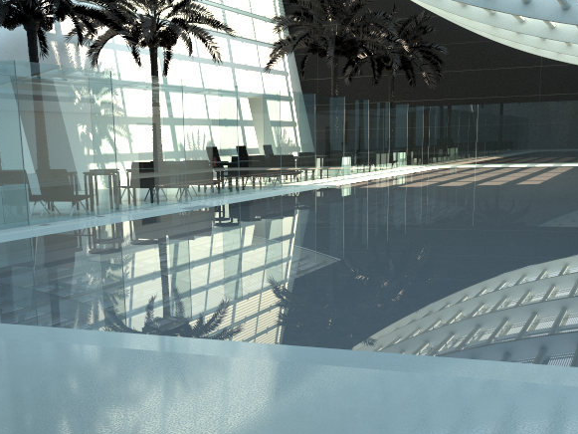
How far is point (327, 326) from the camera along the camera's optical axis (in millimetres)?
6288

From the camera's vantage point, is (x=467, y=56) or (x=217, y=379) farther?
(x=467, y=56)

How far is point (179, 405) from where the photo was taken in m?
4.22

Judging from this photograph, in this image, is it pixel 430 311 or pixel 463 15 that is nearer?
pixel 430 311

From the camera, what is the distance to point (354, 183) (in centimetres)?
2755

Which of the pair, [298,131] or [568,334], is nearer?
[568,334]

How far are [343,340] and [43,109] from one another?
421 inches

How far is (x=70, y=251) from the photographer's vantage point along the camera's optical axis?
37.0 feet

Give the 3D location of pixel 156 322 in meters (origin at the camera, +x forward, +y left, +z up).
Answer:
(6.56, 1.01, -0.79)

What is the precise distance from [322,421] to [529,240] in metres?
8.10

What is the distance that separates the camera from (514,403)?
4205mm

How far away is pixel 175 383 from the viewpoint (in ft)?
15.2

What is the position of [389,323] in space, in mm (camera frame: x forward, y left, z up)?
(6395, -740, -777)

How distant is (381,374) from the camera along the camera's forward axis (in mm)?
4773

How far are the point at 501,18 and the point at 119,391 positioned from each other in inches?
1062

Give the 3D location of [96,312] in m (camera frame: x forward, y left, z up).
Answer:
(7.01, 1.57, -0.77)

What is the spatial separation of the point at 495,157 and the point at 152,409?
38.3 m

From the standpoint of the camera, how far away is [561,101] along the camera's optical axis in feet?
135

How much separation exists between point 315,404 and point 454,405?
672 millimetres

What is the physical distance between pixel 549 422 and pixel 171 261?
6700 millimetres

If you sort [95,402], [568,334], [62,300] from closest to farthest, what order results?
[95,402], [568,334], [62,300]

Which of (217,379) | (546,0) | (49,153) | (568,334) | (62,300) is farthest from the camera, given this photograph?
(546,0)

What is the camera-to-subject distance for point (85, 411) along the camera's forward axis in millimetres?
4139
